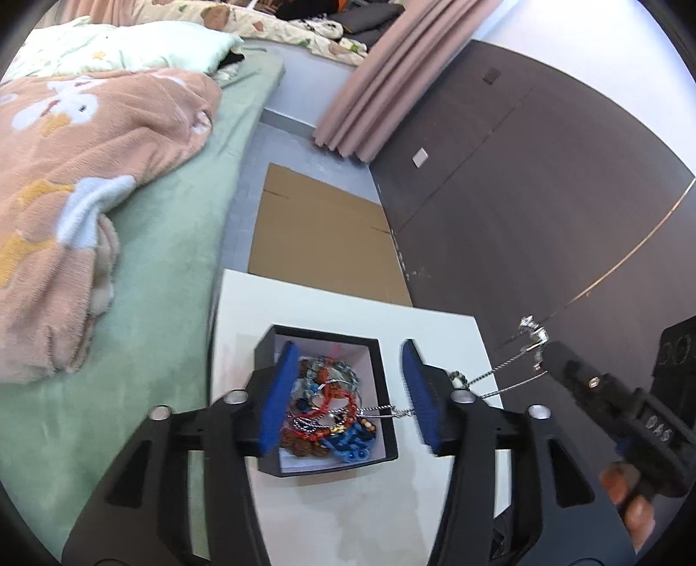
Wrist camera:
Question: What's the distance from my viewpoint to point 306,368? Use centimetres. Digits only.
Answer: 22.9

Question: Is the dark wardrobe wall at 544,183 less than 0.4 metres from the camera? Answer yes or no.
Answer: no

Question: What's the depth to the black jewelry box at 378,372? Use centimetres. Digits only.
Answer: 23.6

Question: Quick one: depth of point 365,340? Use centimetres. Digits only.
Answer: 24.6

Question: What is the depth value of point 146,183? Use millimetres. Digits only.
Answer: 263

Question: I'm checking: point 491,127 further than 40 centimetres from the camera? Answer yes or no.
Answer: yes

